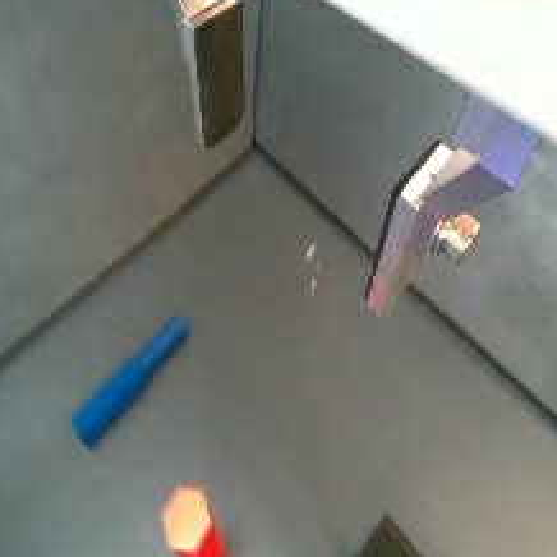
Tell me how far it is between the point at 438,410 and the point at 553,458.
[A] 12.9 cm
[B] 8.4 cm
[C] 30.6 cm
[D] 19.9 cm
B

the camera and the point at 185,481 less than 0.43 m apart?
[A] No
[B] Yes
B

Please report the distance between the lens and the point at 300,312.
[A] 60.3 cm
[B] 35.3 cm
B

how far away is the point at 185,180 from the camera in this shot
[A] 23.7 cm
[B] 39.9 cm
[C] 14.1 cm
B

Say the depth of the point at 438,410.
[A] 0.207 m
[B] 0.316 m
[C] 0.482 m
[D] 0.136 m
B

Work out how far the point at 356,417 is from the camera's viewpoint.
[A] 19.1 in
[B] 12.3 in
B

